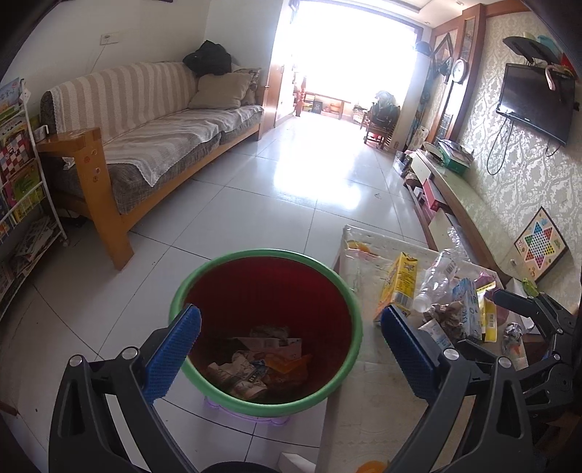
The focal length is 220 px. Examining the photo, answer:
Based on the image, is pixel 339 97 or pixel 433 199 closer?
pixel 433 199

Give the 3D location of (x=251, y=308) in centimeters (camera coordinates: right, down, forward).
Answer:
(-7.4, 11.7, 40.1)

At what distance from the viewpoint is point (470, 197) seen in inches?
42.63

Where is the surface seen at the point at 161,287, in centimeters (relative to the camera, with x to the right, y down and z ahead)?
(-50.5, 16.3, 75.4)

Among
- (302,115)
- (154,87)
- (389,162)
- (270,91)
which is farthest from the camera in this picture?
(302,115)

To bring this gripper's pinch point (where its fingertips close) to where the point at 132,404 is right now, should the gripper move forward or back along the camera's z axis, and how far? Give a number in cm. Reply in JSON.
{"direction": "back", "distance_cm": 9.0}

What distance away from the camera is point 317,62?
10.346 feet

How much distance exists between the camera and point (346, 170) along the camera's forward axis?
75.41 inches

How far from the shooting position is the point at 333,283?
316 millimetres

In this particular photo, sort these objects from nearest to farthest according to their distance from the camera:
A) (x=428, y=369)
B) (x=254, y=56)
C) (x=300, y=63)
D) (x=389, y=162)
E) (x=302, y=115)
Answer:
(x=428, y=369) → (x=254, y=56) → (x=389, y=162) → (x=300, y=63) → (x=302, y=115)

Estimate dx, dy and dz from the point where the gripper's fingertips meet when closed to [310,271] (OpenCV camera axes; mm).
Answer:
(29, 5, 210)

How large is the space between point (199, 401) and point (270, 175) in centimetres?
143.2

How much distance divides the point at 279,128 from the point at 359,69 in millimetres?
2317

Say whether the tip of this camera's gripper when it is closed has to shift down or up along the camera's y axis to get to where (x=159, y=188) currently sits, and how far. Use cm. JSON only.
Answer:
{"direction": "up", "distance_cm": 28.9}

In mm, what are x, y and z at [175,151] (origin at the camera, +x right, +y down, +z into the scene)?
(-538, -434, 877)

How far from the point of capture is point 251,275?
1.176 ft

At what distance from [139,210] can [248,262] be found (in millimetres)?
761

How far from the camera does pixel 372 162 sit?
7.497 ft

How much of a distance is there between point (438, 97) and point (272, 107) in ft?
6.763

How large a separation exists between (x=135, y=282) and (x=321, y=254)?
2.741 ft

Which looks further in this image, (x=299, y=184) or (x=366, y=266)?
(x=299, y=184)

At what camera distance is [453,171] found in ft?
4.736

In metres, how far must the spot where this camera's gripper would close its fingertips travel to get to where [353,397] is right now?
0.199

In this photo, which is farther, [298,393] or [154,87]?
[154,87]

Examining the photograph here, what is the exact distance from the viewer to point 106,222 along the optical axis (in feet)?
2.030

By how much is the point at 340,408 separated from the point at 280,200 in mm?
1218

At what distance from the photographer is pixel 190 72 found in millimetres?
1311
